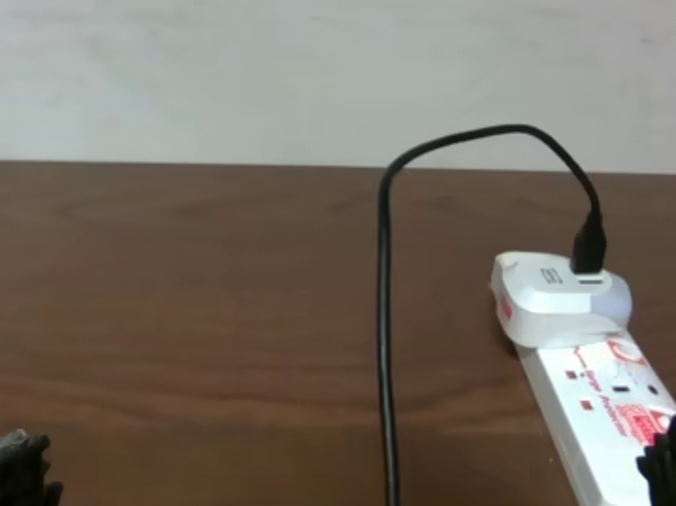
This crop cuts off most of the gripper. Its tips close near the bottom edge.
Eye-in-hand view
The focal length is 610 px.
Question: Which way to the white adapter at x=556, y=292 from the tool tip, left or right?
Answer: Right, as far as I can tell.

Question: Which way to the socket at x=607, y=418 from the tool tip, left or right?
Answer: Right, as far as I can tell.

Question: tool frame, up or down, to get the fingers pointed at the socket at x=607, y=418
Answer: In the tool frame, the vertical direction toward the socket at x=607, y=418 is down.

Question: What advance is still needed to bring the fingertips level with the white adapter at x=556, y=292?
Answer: Estimated 8.7 in.

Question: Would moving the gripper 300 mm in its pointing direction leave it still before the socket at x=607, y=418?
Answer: No.

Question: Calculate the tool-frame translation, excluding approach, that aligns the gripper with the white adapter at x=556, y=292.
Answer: Go 4.7 in to the right and 3.2 in down.

